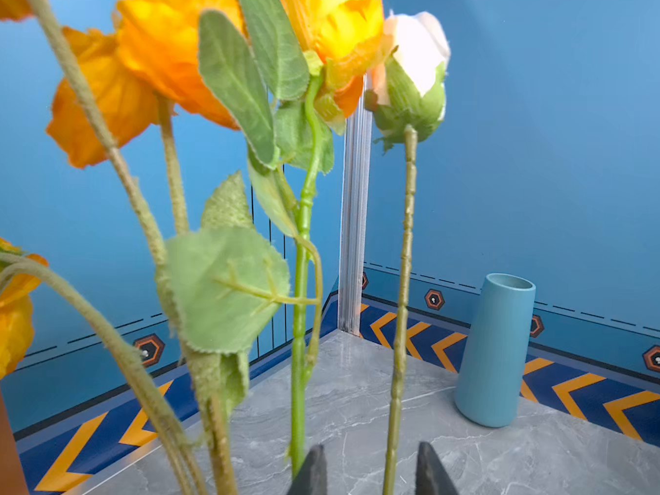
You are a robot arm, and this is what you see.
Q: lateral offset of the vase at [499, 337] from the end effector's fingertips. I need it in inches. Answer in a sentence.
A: Lining my fingers up with the vase at [499, 337] takes a sideways move of 8 in to the right.
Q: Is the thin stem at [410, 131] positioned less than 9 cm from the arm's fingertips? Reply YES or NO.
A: NO
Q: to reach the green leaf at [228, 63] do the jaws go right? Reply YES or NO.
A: NO
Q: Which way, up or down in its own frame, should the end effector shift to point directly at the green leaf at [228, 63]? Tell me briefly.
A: Move up.
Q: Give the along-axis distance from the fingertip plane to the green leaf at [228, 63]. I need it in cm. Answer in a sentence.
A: The forward distance from the fingertips along the tool axis to the green leaf at [228, 63] is 5 cm.
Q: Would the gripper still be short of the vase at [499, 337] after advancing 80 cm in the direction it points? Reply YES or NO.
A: NO
